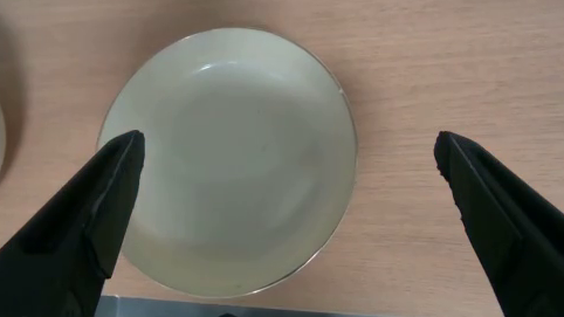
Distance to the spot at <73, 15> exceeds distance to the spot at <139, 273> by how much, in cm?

About 6.1cm.

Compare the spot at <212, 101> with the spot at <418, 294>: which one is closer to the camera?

The spot at <418, 294> is nearer.

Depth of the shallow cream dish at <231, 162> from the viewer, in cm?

The shallow cream dish at <231, 162> sits about 22.8cm away.

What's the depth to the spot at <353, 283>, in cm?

Close to 20.1cm.

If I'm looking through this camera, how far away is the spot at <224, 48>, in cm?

Looks like 23.8cm.

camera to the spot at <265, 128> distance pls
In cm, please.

Depth: 23.1cm.

